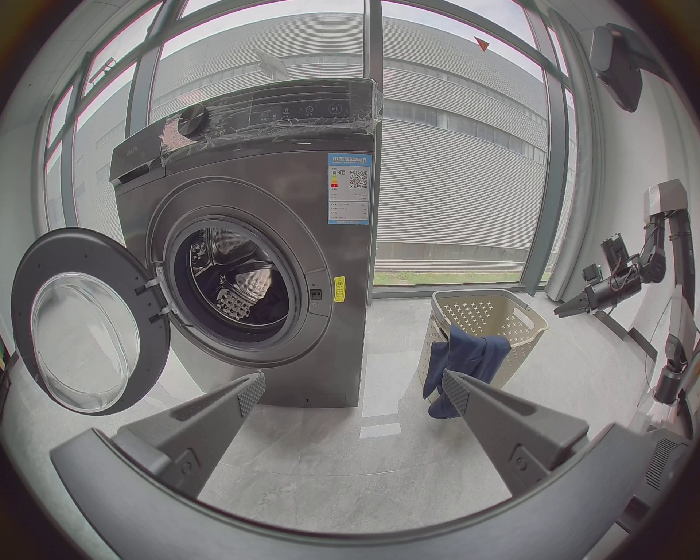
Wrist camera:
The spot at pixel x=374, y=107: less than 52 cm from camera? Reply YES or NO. YES
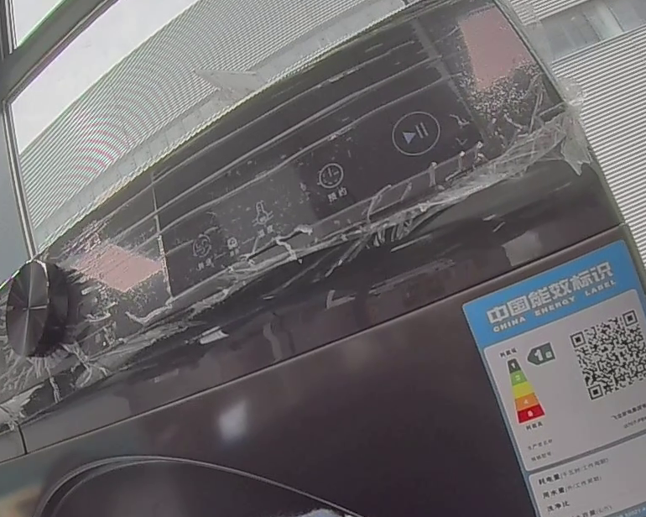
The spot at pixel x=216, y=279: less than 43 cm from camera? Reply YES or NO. YES
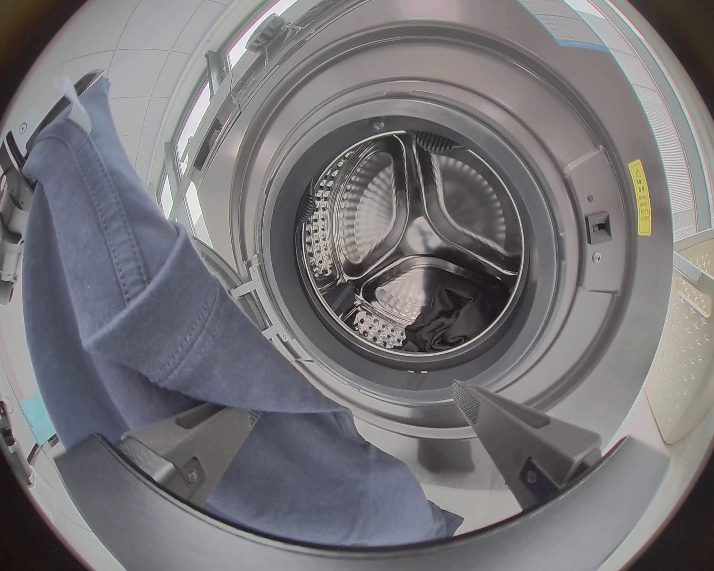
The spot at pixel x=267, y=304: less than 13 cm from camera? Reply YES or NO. NO
